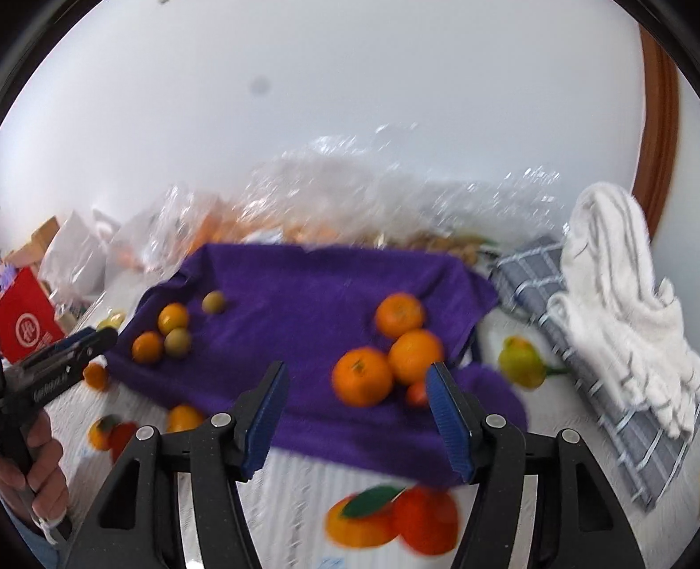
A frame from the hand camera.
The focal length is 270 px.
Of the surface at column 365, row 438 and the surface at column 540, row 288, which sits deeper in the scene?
The surface at column 540, row 288

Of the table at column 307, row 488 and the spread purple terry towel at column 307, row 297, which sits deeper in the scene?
The spread purple terry towel

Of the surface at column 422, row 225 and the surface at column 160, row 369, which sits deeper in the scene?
The surface at column 422, row 225

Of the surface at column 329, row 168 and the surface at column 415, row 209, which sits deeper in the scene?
The surface at column 329, row 168

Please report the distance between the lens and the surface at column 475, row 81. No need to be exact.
Around 26 cm

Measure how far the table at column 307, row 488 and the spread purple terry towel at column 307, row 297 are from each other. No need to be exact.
Around 19 cm

